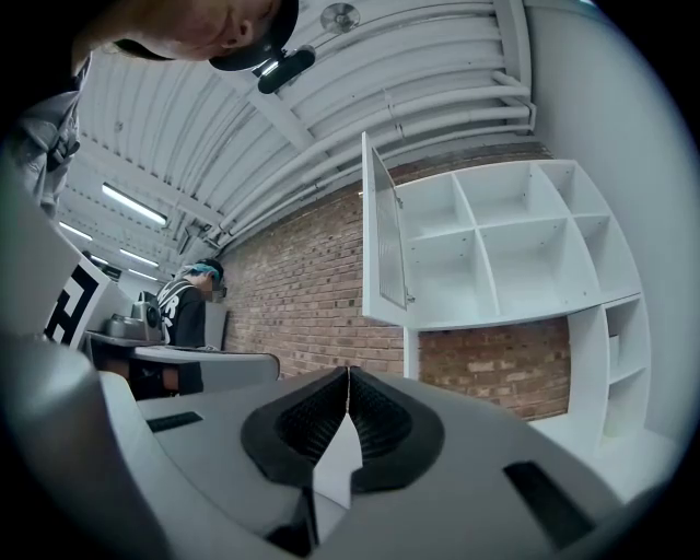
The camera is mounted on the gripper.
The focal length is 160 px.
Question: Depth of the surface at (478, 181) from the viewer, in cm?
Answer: Approx. 58.2 cm

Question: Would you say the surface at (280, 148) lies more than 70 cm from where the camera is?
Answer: Yes

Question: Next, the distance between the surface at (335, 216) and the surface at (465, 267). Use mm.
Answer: Approx. 1063 mm

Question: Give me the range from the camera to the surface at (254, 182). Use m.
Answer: Approx. 1.677 m

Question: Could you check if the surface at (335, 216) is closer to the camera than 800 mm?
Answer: No

